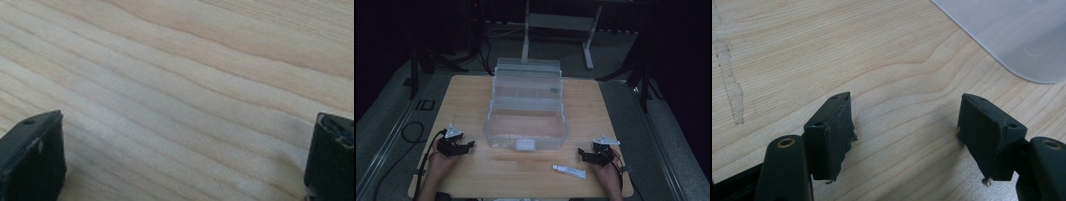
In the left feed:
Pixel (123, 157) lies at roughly 105mm from the camera.
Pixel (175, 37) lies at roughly 133mm from the camera.
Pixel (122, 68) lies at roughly 124mm from the camera.
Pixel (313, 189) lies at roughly 102mm from the camera.
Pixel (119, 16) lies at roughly 137mm from the camera.
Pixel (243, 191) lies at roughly 102mm from the camera.
